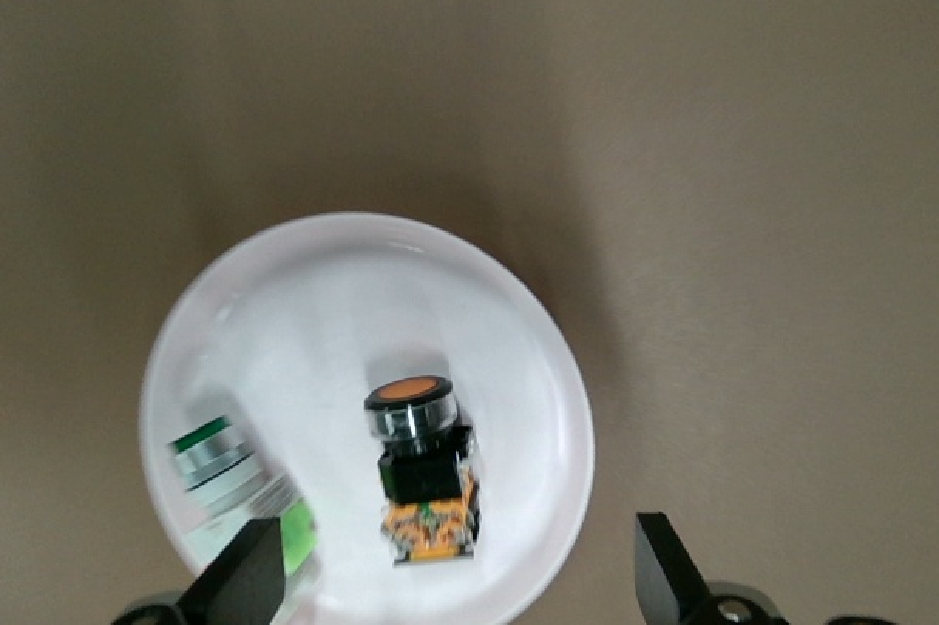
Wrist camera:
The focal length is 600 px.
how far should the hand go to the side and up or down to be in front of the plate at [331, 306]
Left 5.6 centimetres, up 5.1 centimetres

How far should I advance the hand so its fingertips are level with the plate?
Approximately 8.7 centimetres

